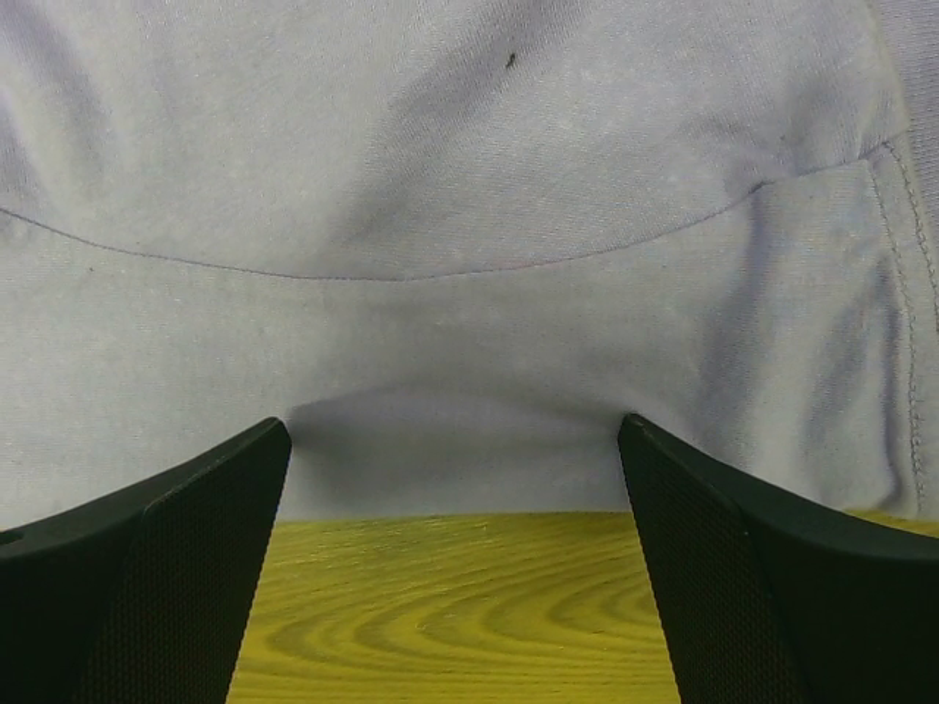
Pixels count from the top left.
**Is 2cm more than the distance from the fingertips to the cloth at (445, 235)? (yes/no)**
No

